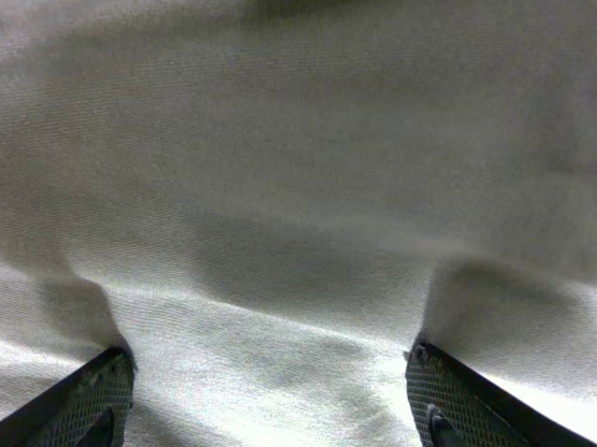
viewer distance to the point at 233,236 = 8.4 centimeters
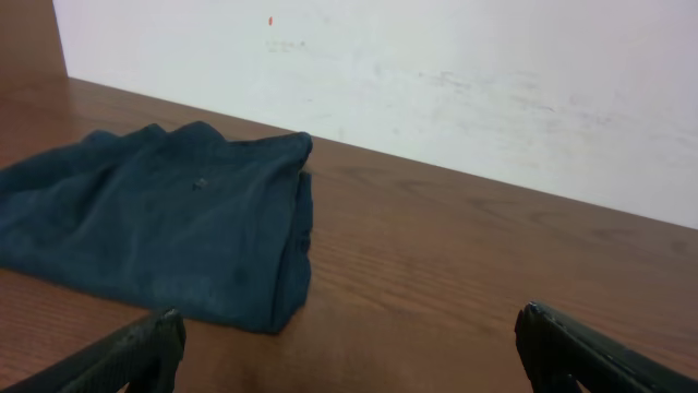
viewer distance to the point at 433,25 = 51.7 centimeters
